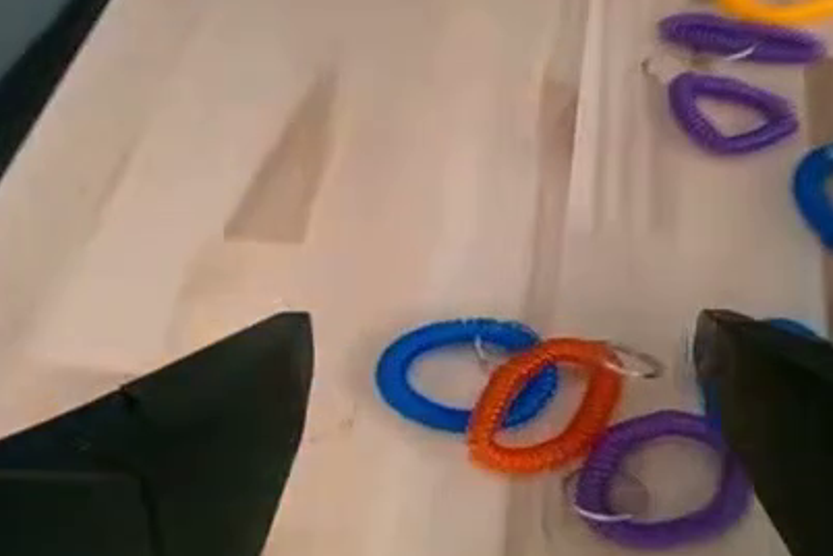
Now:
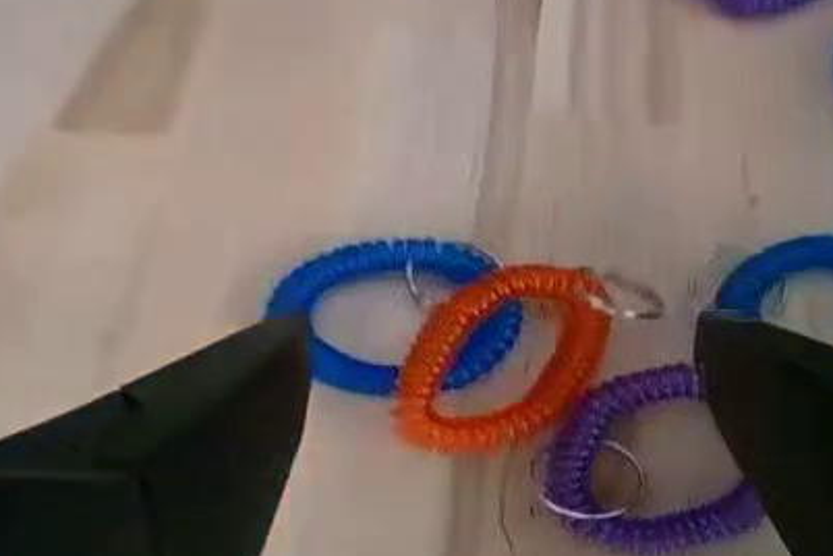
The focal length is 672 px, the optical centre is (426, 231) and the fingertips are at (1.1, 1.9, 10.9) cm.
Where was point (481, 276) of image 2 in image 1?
[529, 347]
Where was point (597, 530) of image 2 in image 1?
[613, 529]
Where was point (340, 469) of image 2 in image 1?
[425, 486]
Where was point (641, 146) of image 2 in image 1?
[647, 252]
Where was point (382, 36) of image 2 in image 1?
[455, 170]
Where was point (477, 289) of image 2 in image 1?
[526, 355]
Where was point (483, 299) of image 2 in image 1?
[531, 362]
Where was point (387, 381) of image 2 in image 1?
[462, 421]
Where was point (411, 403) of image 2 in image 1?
[479, 436]
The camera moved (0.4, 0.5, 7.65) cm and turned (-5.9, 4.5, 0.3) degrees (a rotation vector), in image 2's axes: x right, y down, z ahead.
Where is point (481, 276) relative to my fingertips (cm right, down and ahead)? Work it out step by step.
Same point in image 1: (529, 347)
Lens distortion: small
Without the rotation = (529, 347) rotated by (5.9, -4.5, -0.3) degrees = (475, 276)
Shift in x = 475 − 481 = -6 px, too small to triangulate
Depth ≈ 17.3 cm
Right of the camera = (x − centre x) × depth ÷ focal length = (481 − 426) × 17.3 ÷ 672 = 1.4 cm
Down from the camera = (y − centre y) × depth ÷ focal length = (276 − 231) × 17.3 ÷ 672 = 1.2 cm
From the fingertips = (right, down, depth) − fingertips = (1.4, 1.2, 17.3) − (1.1, 1.9, 10.9) = (0.3, -0.7, 6.4) cm
Between the fingers? no
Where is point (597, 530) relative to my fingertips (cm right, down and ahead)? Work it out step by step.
Same point in image 1: (613, 529)
Lens distortion: small
Without the rotation = (613, 529) rotated by (5.9, -4.5, -0.3) degrees = (553, 444)
Shift in y = 444 − 530 = -86 px
Pixels from centre = 444 − 231 = 213 px
Depth = (focal length × move down − pixels from centre × move ahead) ÷ shift = (672 × 0.5 − 213 × 7.65) ÷ (-86) = (336 − 1629.45) ÷ (-86) = -1293.45 ÷ (-86) = 15.0 cm
Right of the camera = (x − centre x) × depth ÷ focal length = (597 − 426) × 15.0 ÷ 672 = 3.8 cm
Down from the camera = (y − centre y) × depth ÷ focal length = (530 − 231) × 15.0 ÷ 672 = 6.7 cm
From the fingertips = (right, down, depth) − fingertips = (3.8, 6.7, 15.0) − (1.1, 1.9, 10.9) = (2.7, 4.8, 4.1) cm
Between the fingers? no
